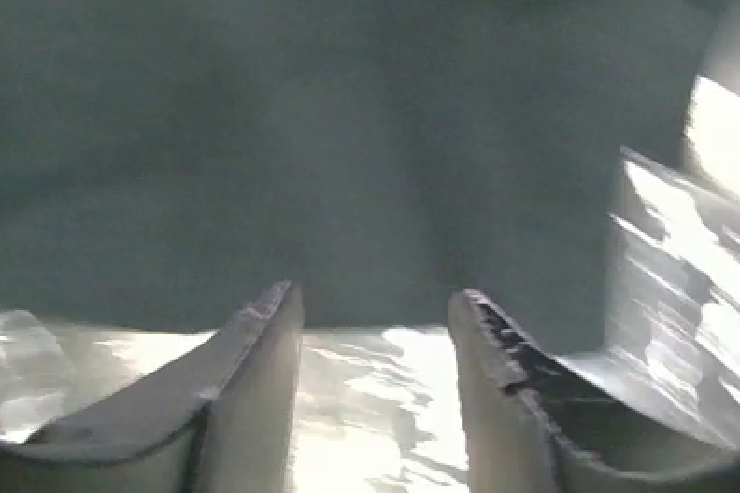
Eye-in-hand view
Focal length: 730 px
How far is the fingertip position from the dark fabric at column 234, row 27? A rough figure will do.
Answer:
19 cm
